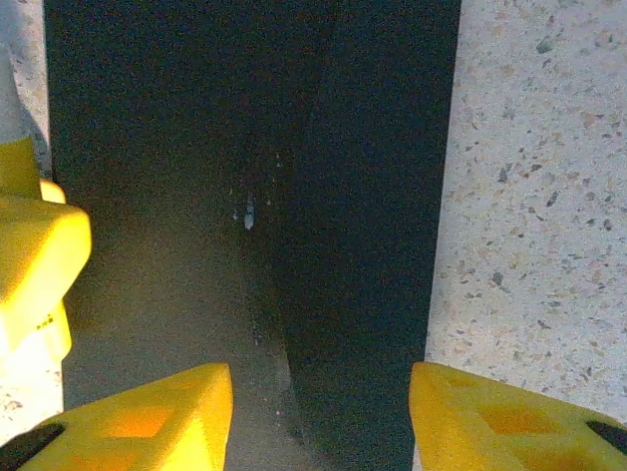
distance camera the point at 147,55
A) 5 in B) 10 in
A

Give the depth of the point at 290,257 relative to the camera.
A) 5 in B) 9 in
A

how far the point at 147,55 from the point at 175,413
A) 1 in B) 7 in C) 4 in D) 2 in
C

